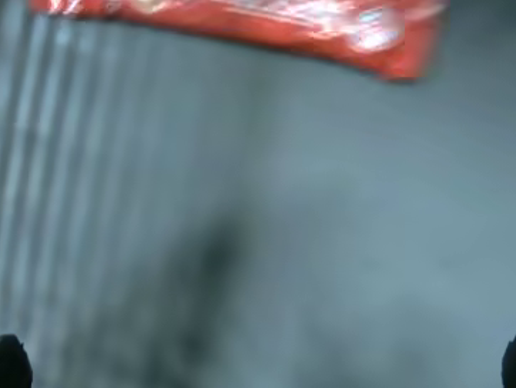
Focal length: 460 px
lateral offset of the red snack bar from the gripper fingers? Report lengths in inches.
Should be 0.4 inches left.
fingertips to the red snack bar, forward component along the tool axis only? Report lengths in inches.
4.8 inches forward.
To aim straight at the red snack bar, how far up or down in the end effector's frame should the gripper travel? Report lengths in inches.
Go 2.4 inches up.
